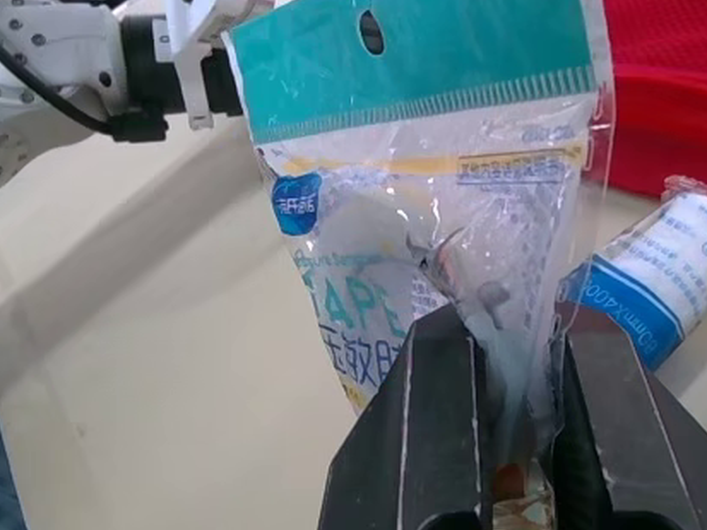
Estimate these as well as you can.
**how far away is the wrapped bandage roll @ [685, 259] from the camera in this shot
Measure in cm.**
18.7

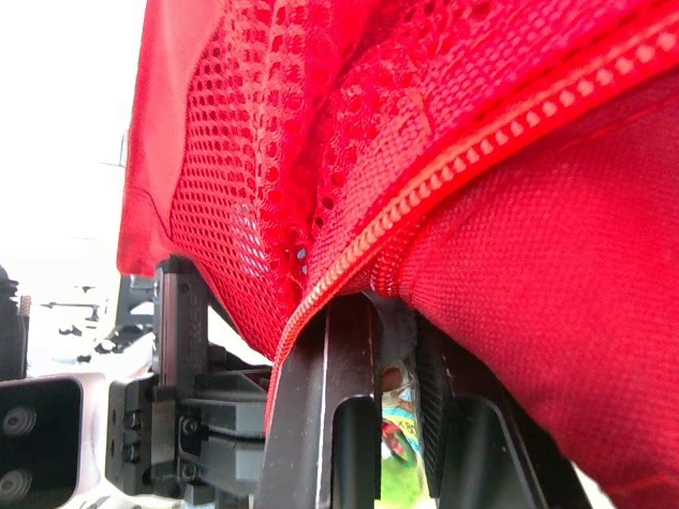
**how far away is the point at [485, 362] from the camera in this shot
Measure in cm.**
6.2

